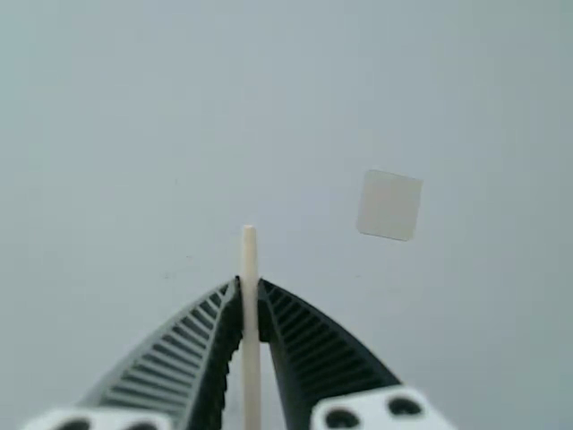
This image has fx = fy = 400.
How much larger is the depth of the spot at pixel column 442, row 236 than that of the pale wall at column 135, row 107 (centimetres)? Reply in plain English.
The front-to-back separation from the pale wall at column 135, row 107 back to the spot at pixel column 442, row 236 is 7 cm.
Which is farther away in this picture, the spot at pixel column 175, row 172 or the spot at pixel column 553, row 72? Reply in plain English.
When the spot at pixel column 175, row 172 and the spot at pixel column 553, row 72 are compared by camera distance, the farther is the spot at pixel column 553, row 72.
What distance separates the spot at pixel column 512, row 314 from the camera (centimetres)? Reply in plain English.
The spot at pixel column 512, row 314 sits 42 cm from the camera.
How far would I have to move to get from the spot at pixel column 138, row 199 to the pale wall at column 135, row 107 in a straight line (centimetres)? Reply in plain English.
From the spot at pixel column 138, row 199 to the pale wall at column 135, row 107 it is 7 cm.
